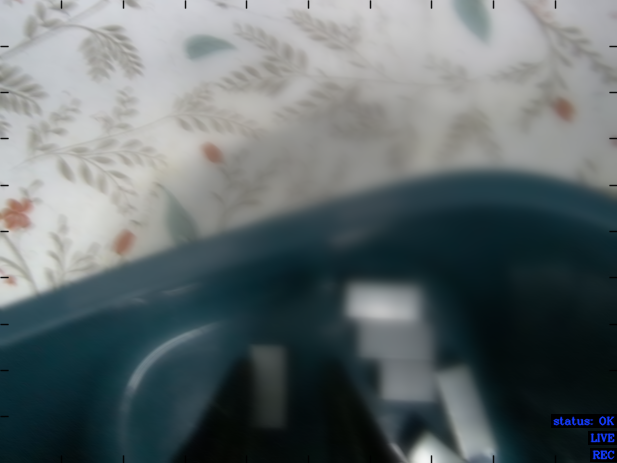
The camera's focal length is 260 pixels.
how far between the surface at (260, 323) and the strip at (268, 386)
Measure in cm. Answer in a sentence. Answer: distance from the surface at (260, 323) to the strip at (268, 386) is roughly 2.0cm
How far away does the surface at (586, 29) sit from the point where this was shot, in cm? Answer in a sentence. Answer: From the lens, the surface at (586, 29) is about 12.9cm away.
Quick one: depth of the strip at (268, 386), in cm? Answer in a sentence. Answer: Measured from the camera, the strip at (268, 386) is 9.4cm away.
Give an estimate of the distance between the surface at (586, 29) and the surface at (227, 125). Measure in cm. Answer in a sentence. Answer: The estimated distance from the surface at (227, 125) to the surface at (586, 29) is 16.9cm.
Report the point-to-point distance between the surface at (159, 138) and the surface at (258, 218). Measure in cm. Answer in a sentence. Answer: The segment joining the surface at (159, 138) and the surface at (258, 218) has a length of 5.5cm.
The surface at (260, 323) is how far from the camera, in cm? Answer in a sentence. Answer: The z-distance from the camera to the surface at (260, 323) is 9.8cm.
